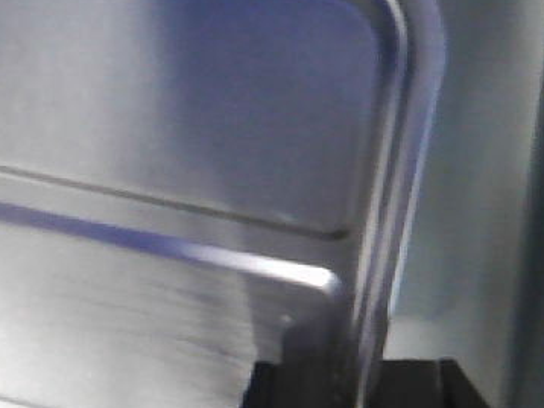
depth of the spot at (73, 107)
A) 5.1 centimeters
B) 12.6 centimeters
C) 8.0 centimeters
B
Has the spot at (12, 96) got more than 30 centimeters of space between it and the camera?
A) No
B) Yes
A
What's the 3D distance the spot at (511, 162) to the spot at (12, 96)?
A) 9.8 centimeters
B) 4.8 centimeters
A
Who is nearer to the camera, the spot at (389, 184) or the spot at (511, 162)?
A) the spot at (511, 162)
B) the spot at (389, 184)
B
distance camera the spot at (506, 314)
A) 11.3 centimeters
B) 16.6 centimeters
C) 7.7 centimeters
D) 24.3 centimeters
B
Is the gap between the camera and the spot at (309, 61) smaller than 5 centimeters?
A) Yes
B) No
B
